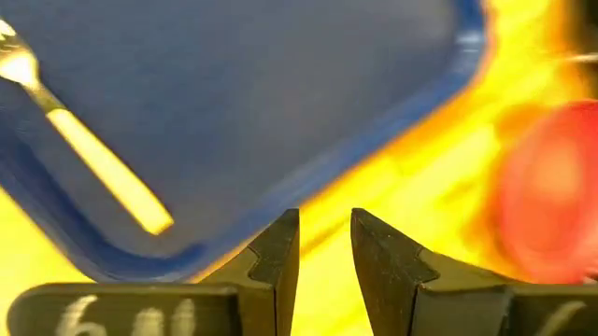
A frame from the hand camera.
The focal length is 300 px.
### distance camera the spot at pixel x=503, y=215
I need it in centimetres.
38.7 cm

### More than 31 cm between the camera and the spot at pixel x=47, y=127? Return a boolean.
False

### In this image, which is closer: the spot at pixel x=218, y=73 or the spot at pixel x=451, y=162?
The spot at pixel x=218, y=73

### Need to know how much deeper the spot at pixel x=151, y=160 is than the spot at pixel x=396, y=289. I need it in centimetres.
17.6 cm

